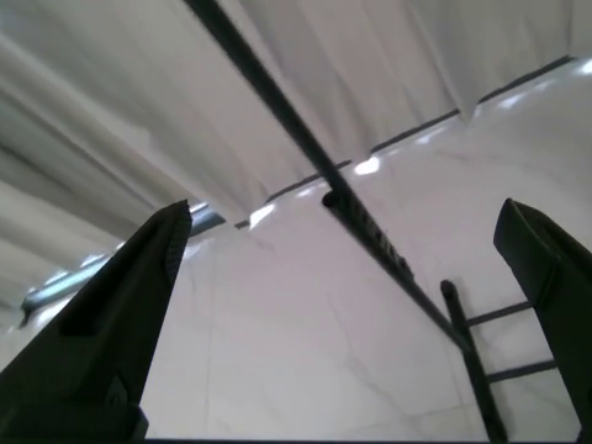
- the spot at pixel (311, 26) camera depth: 114.9cm
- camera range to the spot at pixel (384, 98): 135.7cm
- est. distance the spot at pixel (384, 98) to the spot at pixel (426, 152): 23.7cm
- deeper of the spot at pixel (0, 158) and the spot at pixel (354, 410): the spot at pixel (0, 158)
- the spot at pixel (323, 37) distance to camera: 118.0cm
